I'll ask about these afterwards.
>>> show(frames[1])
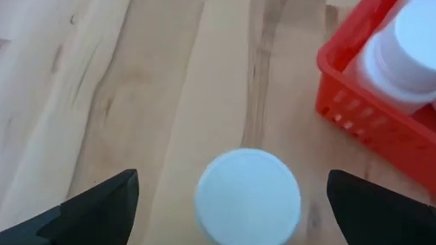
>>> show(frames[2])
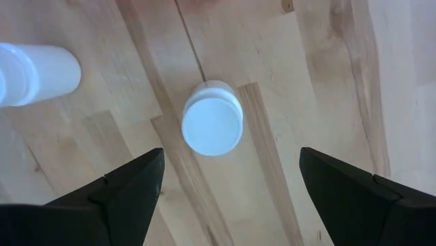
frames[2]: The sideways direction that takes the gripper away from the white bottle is right.
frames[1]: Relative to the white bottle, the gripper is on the left.
